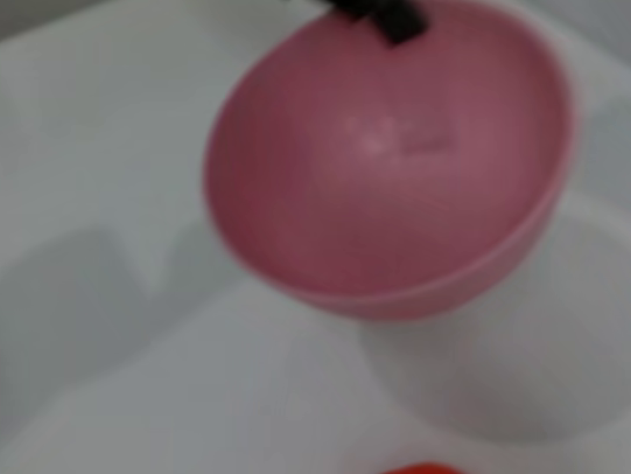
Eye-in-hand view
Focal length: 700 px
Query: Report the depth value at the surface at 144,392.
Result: 0.384m
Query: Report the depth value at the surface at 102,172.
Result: 0.504m
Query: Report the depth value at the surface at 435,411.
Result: 0.343m
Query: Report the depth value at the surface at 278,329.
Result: 0.393m
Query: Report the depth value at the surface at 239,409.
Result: 0.366m
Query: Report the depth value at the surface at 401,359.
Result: 0.365m
